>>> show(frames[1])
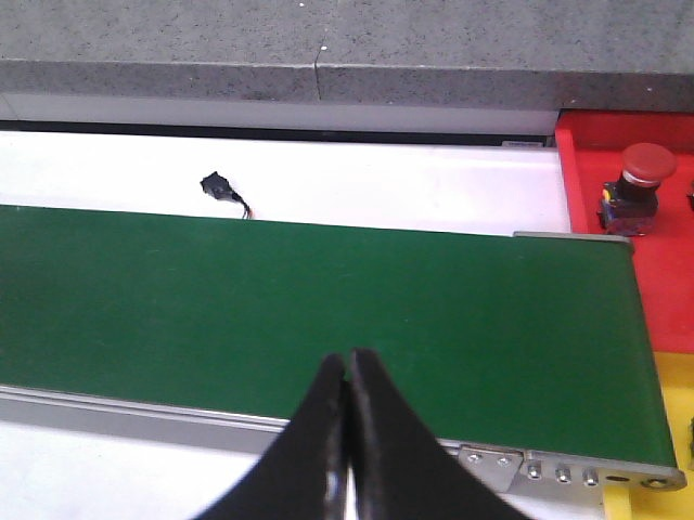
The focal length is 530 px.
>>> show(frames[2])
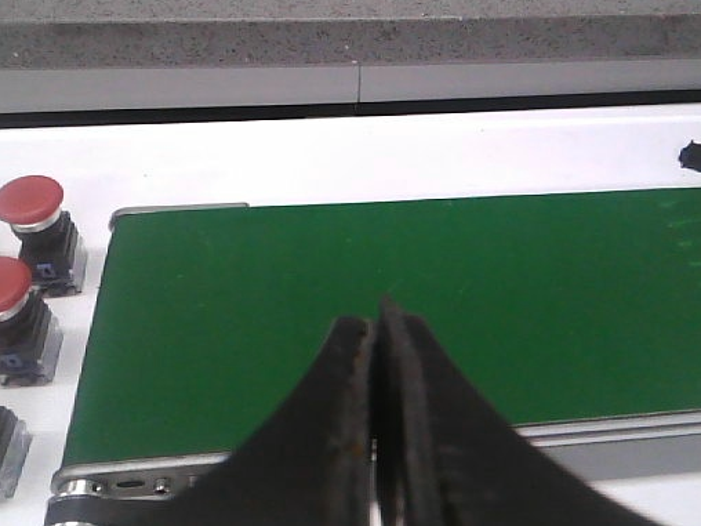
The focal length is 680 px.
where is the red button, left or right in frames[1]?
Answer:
right
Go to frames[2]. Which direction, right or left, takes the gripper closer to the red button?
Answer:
left
